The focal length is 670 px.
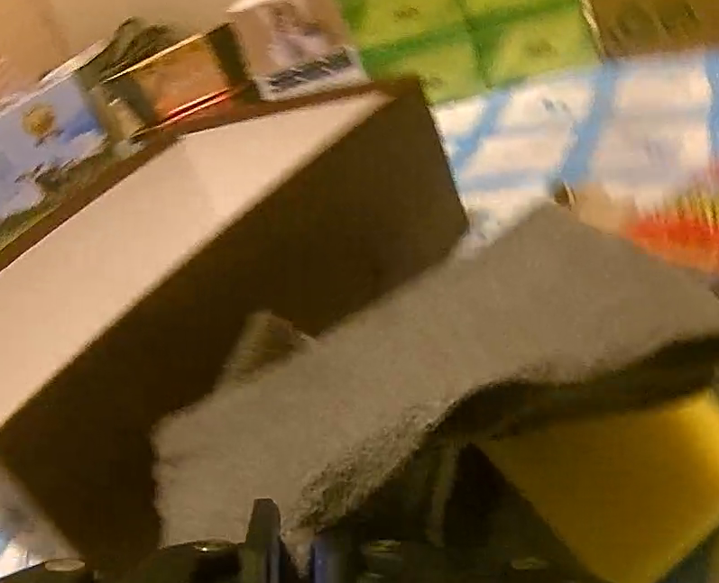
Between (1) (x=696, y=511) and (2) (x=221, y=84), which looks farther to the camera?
(2) (x=221, y=84)

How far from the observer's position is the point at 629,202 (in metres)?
0.40

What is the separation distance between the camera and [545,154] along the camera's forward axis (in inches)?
21.05

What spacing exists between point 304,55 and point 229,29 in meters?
0.12

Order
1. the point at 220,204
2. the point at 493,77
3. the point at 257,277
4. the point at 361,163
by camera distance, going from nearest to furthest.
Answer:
1. the point at 257,277
2. the point at 361,163
3. the point at 220,204
4. the point at 493,77

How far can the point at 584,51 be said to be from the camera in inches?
26.87

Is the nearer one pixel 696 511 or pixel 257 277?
pixel 696 511

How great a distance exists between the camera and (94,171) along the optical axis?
2.857 feet

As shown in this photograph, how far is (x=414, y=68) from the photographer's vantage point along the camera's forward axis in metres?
0.73

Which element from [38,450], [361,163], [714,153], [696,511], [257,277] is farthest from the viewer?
[714,153]

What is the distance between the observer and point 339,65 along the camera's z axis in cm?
77.4

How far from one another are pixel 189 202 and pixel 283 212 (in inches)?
11.06

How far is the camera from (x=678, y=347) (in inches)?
5.27

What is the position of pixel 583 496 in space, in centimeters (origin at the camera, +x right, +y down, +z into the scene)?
(7.2, 6.3, 19.7)

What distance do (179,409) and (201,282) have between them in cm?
5.4

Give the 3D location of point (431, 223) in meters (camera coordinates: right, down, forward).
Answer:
(0.046, -0.044, 0.429)

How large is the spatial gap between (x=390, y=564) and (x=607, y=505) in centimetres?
12.5

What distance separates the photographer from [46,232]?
0.46 m

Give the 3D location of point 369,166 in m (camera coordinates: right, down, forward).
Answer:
(0.006, -0.071, 0.375)

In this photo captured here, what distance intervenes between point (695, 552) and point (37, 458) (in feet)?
0.79

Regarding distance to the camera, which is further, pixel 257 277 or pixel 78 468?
pixel 257 277

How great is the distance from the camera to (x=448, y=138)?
2.101 feet

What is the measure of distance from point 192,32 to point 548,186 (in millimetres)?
1371
